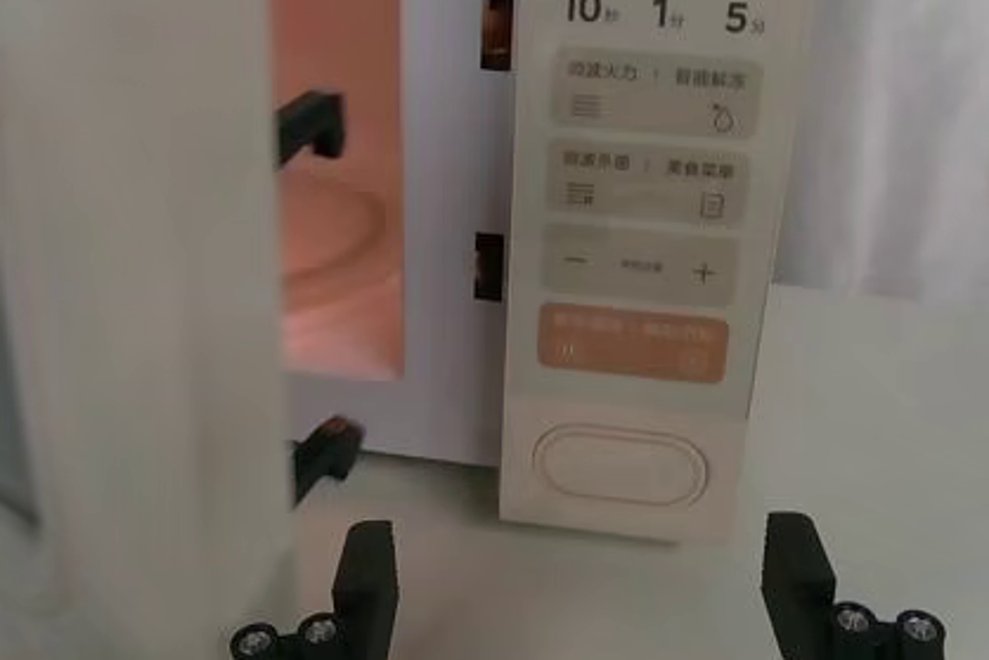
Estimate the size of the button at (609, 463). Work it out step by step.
Real span ≈ 5.6 cm
Opposite edges: (535, 455), (706, 475)
Span in the image = sqrt((706 - 535)^2 + (475 - 455)^2) = 172 px
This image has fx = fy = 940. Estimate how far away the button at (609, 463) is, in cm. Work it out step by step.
Depth = focal length * real span / span in the image = 940 * 5.6 / 172 = 30.6 cm
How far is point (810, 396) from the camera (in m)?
0.432
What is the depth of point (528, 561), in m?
0.322
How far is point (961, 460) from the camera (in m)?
0.391
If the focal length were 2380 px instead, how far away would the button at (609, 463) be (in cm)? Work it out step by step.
Depth = focal length * real span / span in the image = 2380 * 5.6 / 172 = 77.5 cm
